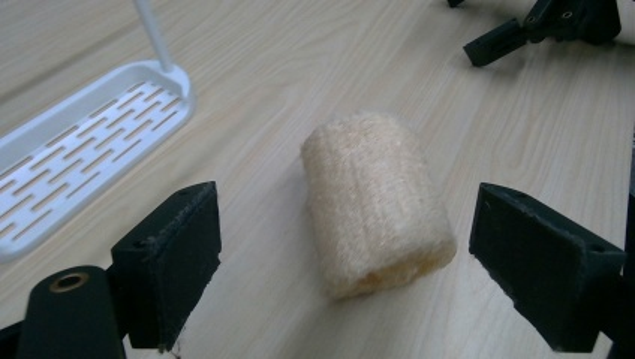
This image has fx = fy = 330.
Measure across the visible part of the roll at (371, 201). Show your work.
Real span: about 5.6 cm
Edges: (312, 215), (435, 187)
Apparent span = sqrt((435 - 312)^2 + (215 - 187)^2) = 126 px
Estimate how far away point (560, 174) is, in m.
0.22
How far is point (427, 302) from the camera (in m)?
0.17
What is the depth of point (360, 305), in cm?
16.5
